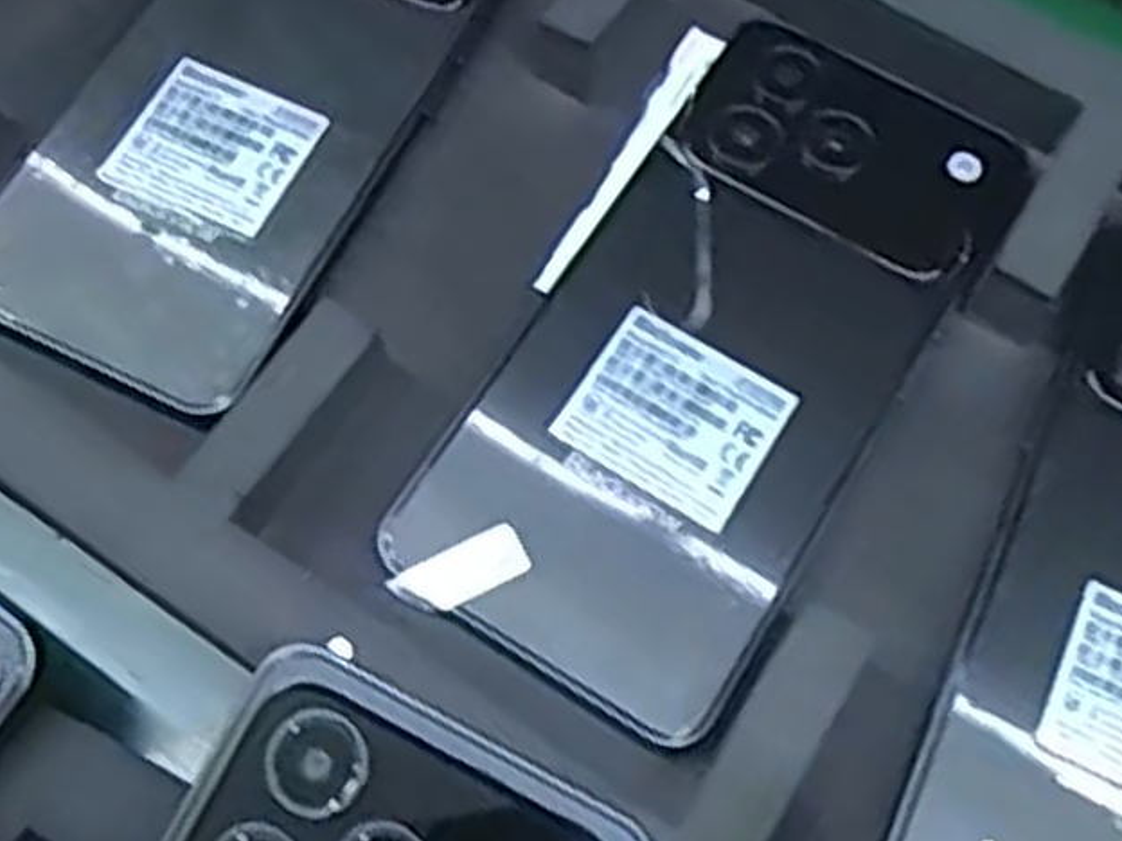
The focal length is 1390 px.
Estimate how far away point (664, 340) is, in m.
0.295
